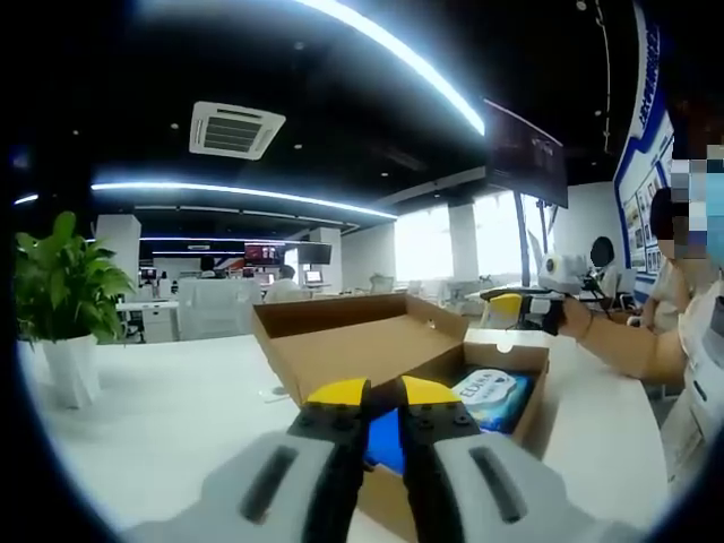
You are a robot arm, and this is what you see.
Prompt: how much behind the point at (342,96) is the point at (488,266)
[feet] No need to be exact.
Response: Approximately 7 feet.

Prompt: Out of the point at (476,216) and the point at (183,312), which one is the farther away?
Response: The point at (476,216).

Prompt: how far is it the point at (183,312) to the point at (476,216)
[feet] No need to be exact.
Response: Approximately 15 feet.

Prompt: So how far is the point at (488,266) from the point at (567,358)? [feet] No need to be exact.
Response: Approximately 13 feet.

Prompt: Please give distance of the point at (395,110) from the point at (342,96). [feet] No need to be exact.
Response: Approximately 2 feet.

Prompt: How far from the camera would you say the point at (395,110) is? [feet] No need to be exact.
Response: Approximately 7 feet.

